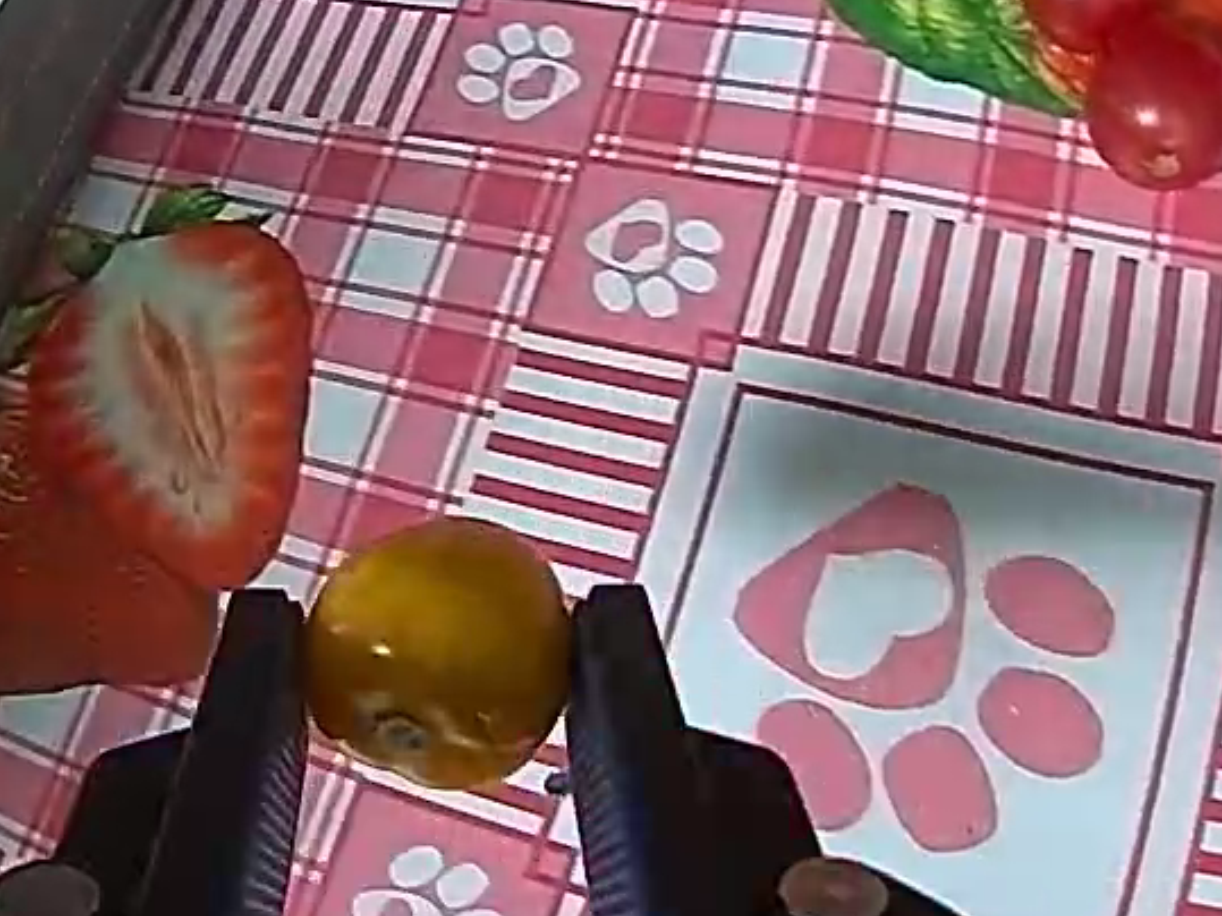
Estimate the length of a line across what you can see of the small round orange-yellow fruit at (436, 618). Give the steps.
Physical span ≈ 2.4 cm
Endpoints: (436, 520), (436, 785)
Span in pixels = 785 − 520 = 265 px
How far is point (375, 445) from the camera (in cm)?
19.4
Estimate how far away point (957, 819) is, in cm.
14.8
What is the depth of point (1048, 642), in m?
0.154
